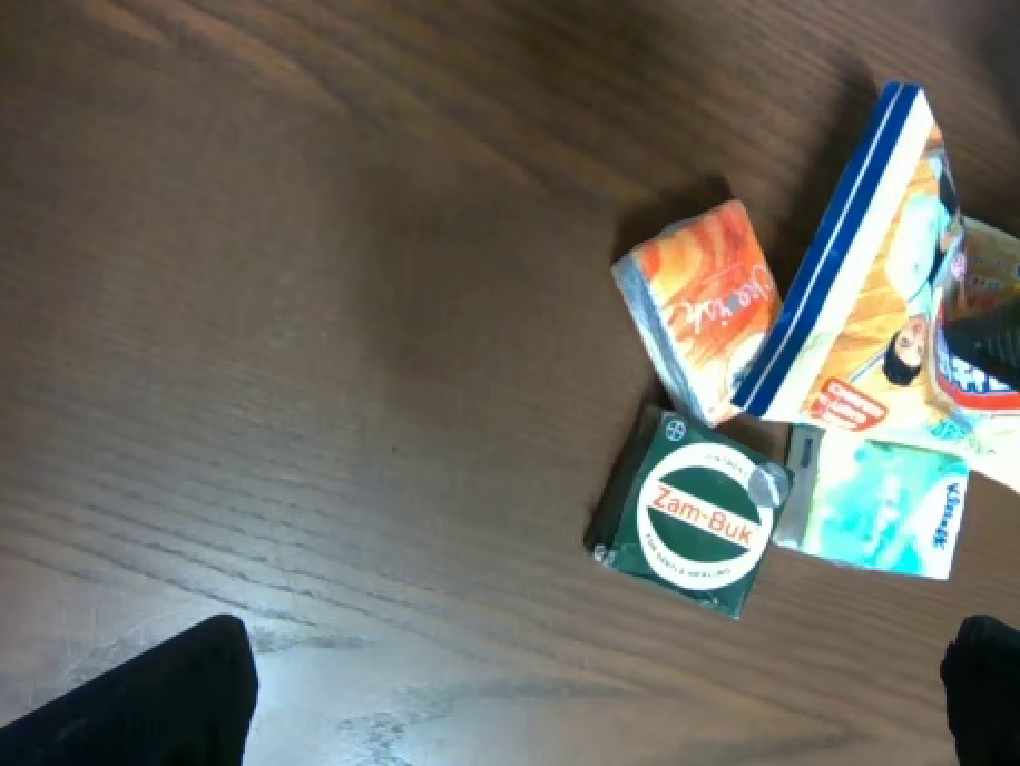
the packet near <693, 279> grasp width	2.1 inches
